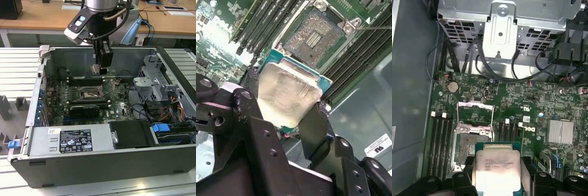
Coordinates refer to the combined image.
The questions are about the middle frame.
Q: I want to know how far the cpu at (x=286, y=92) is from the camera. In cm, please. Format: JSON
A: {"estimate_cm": 14.5}
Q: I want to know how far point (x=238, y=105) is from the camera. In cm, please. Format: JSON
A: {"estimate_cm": 10.0}
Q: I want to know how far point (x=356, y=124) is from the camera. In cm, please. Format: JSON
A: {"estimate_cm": 28.5}
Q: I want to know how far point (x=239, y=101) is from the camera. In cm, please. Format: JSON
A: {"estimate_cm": 10.3}
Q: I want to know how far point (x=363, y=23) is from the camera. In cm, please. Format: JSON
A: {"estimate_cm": 28.2}
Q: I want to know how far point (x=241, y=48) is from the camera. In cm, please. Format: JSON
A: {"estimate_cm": 28.2}
